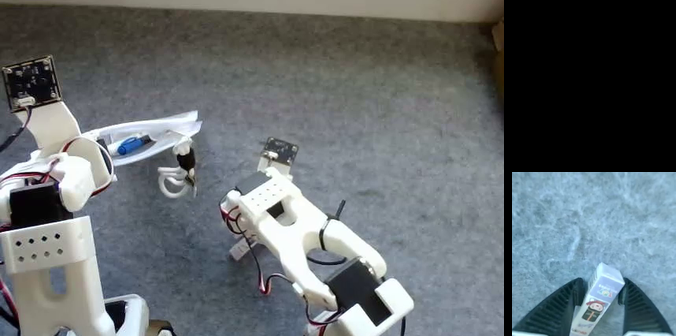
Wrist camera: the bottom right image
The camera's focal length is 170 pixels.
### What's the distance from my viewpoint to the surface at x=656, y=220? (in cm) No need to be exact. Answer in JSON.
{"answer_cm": 10}

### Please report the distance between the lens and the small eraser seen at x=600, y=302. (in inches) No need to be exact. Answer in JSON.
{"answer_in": 4}

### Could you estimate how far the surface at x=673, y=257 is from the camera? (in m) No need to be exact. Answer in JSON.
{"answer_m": 0.11}

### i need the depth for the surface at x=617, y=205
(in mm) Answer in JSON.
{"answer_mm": 97}

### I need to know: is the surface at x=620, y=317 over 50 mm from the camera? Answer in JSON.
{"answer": true}

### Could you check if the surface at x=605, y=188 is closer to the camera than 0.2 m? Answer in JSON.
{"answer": true}

